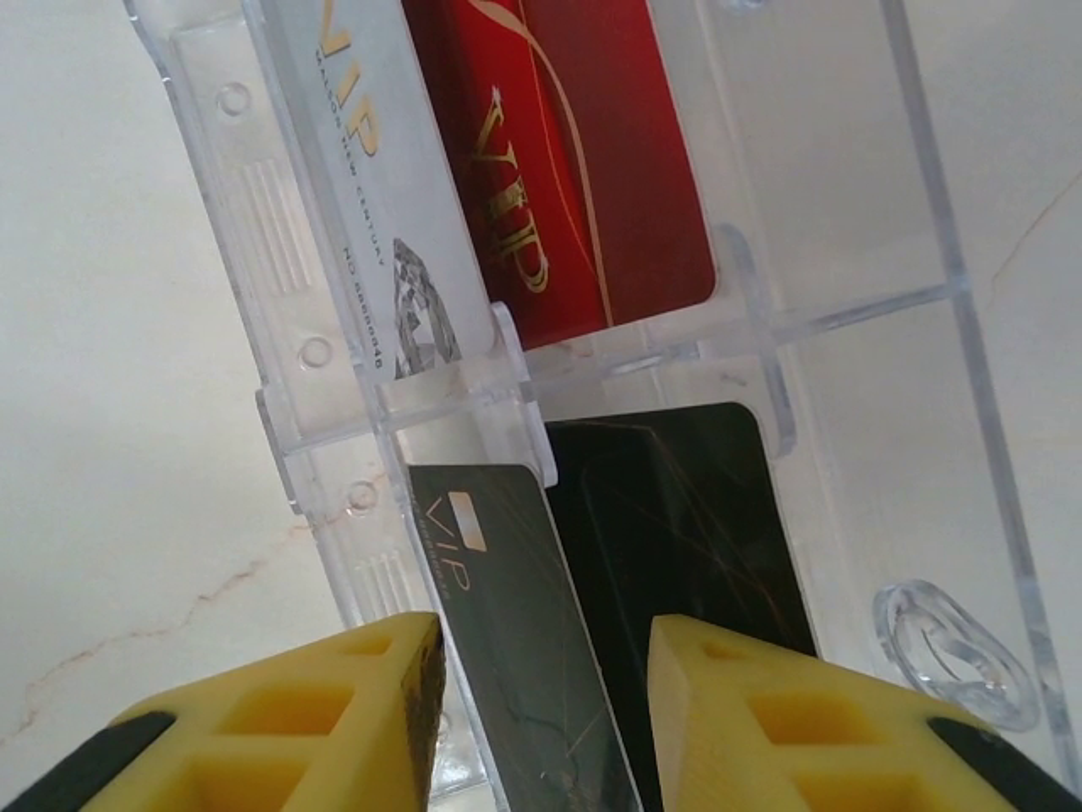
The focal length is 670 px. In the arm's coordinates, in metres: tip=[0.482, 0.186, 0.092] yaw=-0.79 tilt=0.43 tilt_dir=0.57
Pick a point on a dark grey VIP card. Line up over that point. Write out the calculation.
Dark grey VIP card: pixel (516, 626)
Where the gripper would land: (547, 643)
Offset right in the image ≈ -0.005 m
Offset up in the image ≈ -0.001 m
Image right, in the arm's axes = (cos(yaw), sin(yaw)) = (cos(-0.79), sin(-0.79)) = (0.704, -0.710)
Image up, in the arm's axes = (-sin(yaw), cos(yaw)) = (0.710, 0.704)
Move = offset right * image right + offset up * image up = -0.005 * (0.704, -0.710) + (-0.001) * (0.710, 0.704) = (-0.004, 0.003) m
New position = tip + move = (0.482, 0.186) + (-0.004, 0.003) = (0.478, 0.189) m
Distance to move = sqrt((-0.004)^2 + 0.003^2) = 0.005 m
Already lined up (within 0.02 m)? 0.005 < 0.02, so yes
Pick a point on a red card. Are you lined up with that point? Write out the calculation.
Red card: pixel (567, 170)
Where the gripper would land: (547, 643)
Offset right in the image ≈ 0.002 m
Offset up in the image ≈ 0.064 m
Image right, in the arm's axes = (cos(yaw), sin(yaw)) = (cos(-0.79), sin(-0.79)) = (0.704, -0.710)
Image up, in the arm's axes = (-sin(yaw), cos(yaw)) = (0.710, 0.704)
Move = offset right * image right + offset up * image up = 0.002 * (0.704, -0.710) + 0.064 * (0.710, 0.704) = (0.047, 0.044) m
New position = tip + move = (0.482, 0.186) + (0.047, 0.044) = (0.529, 0.230) m
Distance to move = sqrt(0.047^2 + 0.044^2) = 0.064 m
Lined up (within 0.02 m)? 0.064 >= 0.02, so no
